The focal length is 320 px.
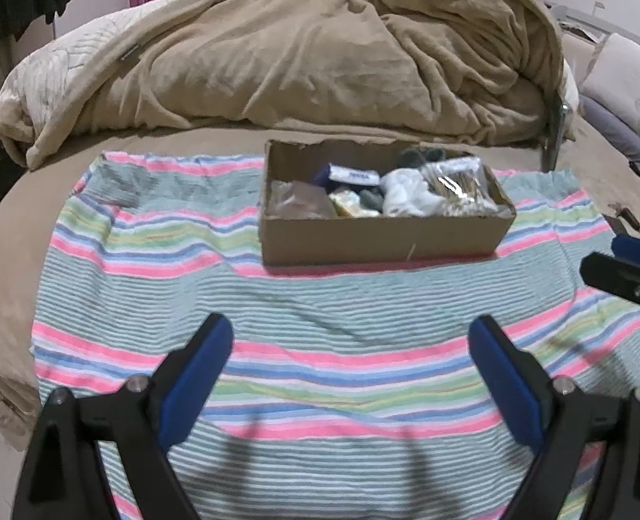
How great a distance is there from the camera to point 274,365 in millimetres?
230

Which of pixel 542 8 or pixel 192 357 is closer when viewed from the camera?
pixel 192 357

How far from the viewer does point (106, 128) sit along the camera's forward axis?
48.5cm

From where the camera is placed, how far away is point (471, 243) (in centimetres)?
30.2

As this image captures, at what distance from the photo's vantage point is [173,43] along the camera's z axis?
43.8 centimetres

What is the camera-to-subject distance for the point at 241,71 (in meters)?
0.446

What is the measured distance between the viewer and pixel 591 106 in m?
0.865

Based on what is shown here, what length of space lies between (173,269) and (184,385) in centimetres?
24.9

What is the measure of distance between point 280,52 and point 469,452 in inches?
22.85

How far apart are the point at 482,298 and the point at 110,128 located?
0.677m

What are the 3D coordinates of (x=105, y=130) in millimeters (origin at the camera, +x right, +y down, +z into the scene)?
(-444, -249, 497)

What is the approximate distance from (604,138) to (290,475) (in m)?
1.411

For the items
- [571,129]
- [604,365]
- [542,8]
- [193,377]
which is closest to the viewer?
[193,377]

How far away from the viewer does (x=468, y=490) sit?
0.158 m

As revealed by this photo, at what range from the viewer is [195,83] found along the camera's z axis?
17.50 inches

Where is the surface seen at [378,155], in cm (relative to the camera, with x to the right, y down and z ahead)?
(6.7, -12.1, 34.9)

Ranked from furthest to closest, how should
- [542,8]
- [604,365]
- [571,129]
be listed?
[571,129], [542,8], [604,365]

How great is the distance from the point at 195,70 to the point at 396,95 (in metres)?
0.351

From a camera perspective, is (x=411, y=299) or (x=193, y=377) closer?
(x=193, y=377)

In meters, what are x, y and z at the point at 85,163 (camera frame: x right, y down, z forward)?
(-0.419, -0.156, 0.427)

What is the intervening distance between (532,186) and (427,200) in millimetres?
334

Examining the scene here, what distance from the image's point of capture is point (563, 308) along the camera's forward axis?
0.894ft

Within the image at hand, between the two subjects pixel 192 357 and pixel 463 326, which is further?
pixel 463 326
